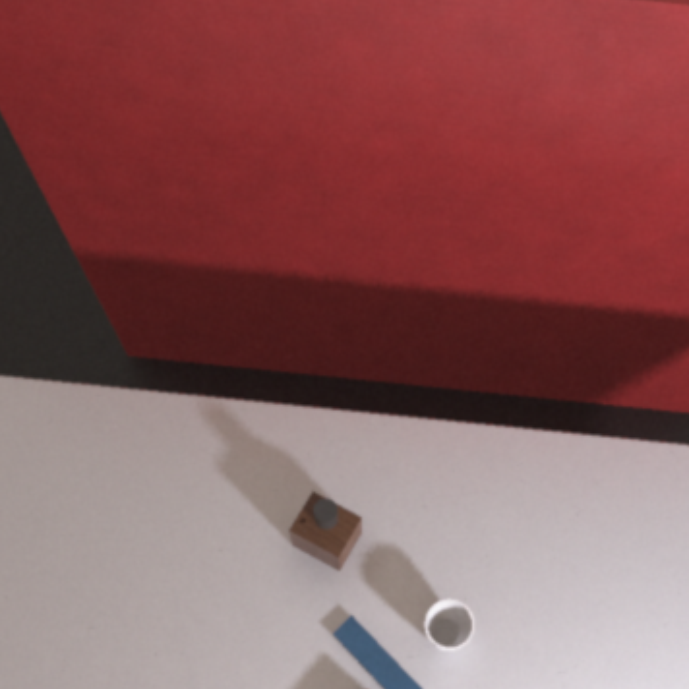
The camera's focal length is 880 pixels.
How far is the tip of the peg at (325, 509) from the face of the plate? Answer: 3.3 cm
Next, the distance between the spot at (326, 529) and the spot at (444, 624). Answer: 18.1 cm
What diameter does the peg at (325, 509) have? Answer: 2.7 cm
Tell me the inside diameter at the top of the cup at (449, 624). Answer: 5.1 cm
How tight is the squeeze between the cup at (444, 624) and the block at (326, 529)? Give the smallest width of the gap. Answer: 11.7 cm
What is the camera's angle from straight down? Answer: 27 degrees
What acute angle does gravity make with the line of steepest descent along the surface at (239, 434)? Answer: 90 degrees
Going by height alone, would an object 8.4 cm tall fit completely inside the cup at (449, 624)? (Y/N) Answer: N
